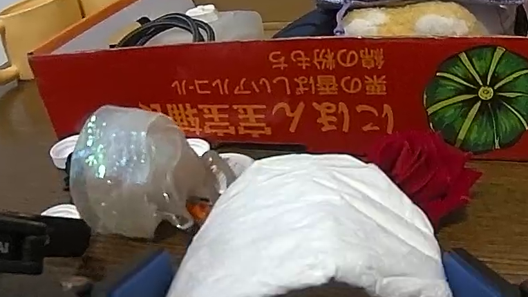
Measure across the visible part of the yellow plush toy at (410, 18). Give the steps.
Real size: about 8.6 cm
Opposite edges: (343, 18), (477, 18)
Apparent size = 477 - 343 = 134 px
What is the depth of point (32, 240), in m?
0.152
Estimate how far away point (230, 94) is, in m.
0.279
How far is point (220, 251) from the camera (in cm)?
12.1
